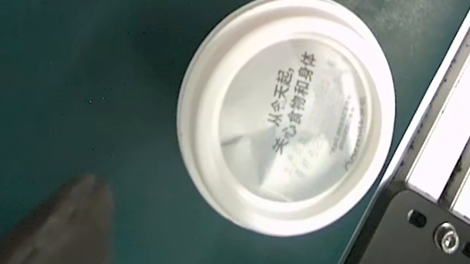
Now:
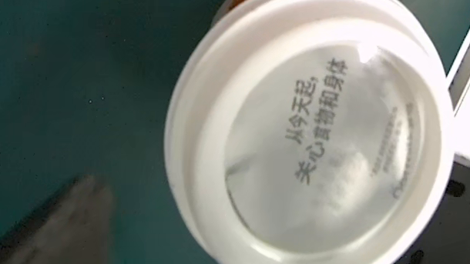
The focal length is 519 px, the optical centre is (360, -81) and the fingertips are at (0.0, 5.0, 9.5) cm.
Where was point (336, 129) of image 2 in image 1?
[306, 114]
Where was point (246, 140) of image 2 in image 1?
[237, 118]
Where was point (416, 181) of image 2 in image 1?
[362, 157]
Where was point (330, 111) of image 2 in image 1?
[302, 98]
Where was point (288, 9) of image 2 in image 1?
[275, 9]
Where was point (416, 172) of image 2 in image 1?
[363, 150]
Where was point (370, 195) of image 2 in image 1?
[327, 166]
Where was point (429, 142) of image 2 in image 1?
[373, 127]
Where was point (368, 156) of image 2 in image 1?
[329, 137]
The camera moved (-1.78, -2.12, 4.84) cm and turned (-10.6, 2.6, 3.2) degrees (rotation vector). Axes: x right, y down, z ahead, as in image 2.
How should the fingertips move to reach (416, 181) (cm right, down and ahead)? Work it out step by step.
Same point in image 1: (362, 157)
Lens distortion: small
Without the rotation = (362, 157) rotated by (10.6, -2.6, -3.2) degrees = (349, 49)
Parallax in y = 49 - 181 = -132 px
Pixels from centre = 49 - (-81) = 130 px
Depth = (focal length · move down - pixels from centre · move ahead) / parallax = (519 · (-2.12) - 130 · 4.84) / (-132) = (-1100.28 - 629.2) / (-132) = -1729.48 / (-132) = 13.1 cm
Right of the camera ≈ 1.4 cm
Down from the camera ≈ 6.2 cm
From the fingertips = (right, down, depth) - fingertips = (1.4, 6.2, 13.1) - (0.0, 5.0, 9.5) = (1.4, 1.2, 3.6) cm
Between the fingers? no
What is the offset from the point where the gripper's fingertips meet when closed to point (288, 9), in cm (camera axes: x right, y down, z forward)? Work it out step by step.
Same point in image 1: (275, 9)
Lens distortion: small
Without the rotation = (275, 9) rotated by (10.6, -2.6, -3.2) degrees = (255, -82)
Parallax in y = -82 - 9 = -91 px
Pixels from centre = -82 - (-81) = -1 px
Depth = (focal length · move down - pixels from centre · move ahead) / parallax = (519 · (-2.12) - (-1) · 4.84) / (-91) = (-1100.28 - (-4.84)) / (-91) = -1095.44 / (-91) = 12.0 cm
Right of the camera = (x - centre x) · depth / focal length = (288 - 360) · 12.0 / 519 = -1.7 cm
Down from the camera = (y - centre y) · depth / focal length = (9 - (-81)) · 12.0 / 519 = 2.1 cm
From the fingertips = (right, down, depth) - fingertips = (-1.7, 2.1, 12.0) - (0.0, 5.0, 9.5) = (-1.7, -2.9, 2.5) cm
Between the fingers? no
